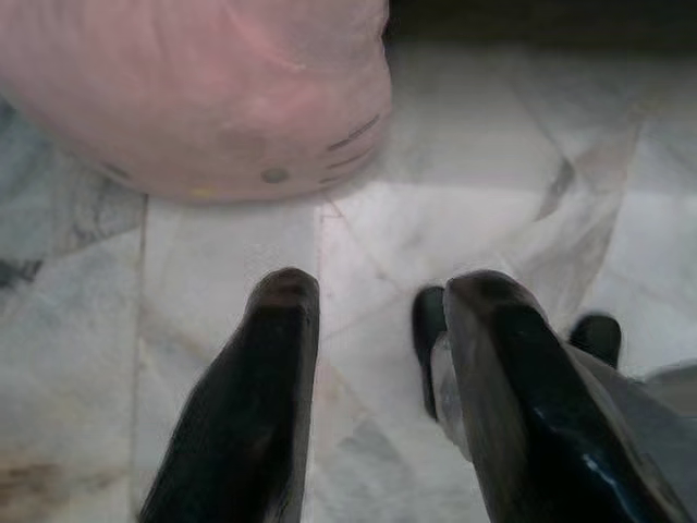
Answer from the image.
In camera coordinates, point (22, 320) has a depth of sixty-four centimetres.
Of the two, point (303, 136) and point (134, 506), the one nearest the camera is point (303, 136).
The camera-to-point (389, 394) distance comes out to sixty-three centimetres.
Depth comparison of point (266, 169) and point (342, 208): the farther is point (342, 208).
